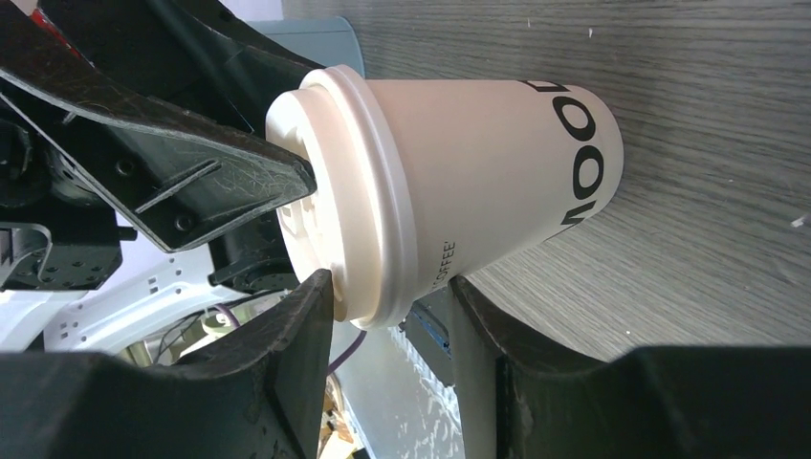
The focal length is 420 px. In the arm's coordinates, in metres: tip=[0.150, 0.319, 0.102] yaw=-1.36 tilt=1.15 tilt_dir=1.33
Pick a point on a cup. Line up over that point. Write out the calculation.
Cup: at (466, 166)
Where the gripper would land: (581, 231)
Offset right in the image ≈ 0.018 m, ignoring height (the point only appears left of the landing spot because of the viewpoint)
Offset up in the image ≈ 0.047 m
Image right, in the arm's axes = (cos(yaw), sin(yaw)) = (cos(-1.36), sin(-1.36)) = (0.209, -0.978)
Image up, in the arm's axes = (-sin(yaw), cos(yaw)) = (0.978, 0.209)
Move = offset right · image right + offset up · image up = 0.018 · (0.209, -0.978) + 0.047 · (0.978, 0.209) = (0.050, -0.008) m
Goal = tip + move = (0.150, 0.319) + (0.050, -0.008) = (0.200, 0.311) m
Length of the move = √(0.050² + (-0.008)²) = 0.051 m
Lined up to begin with (within 0.02 m)? 0.051 ≥ 0.02, so no
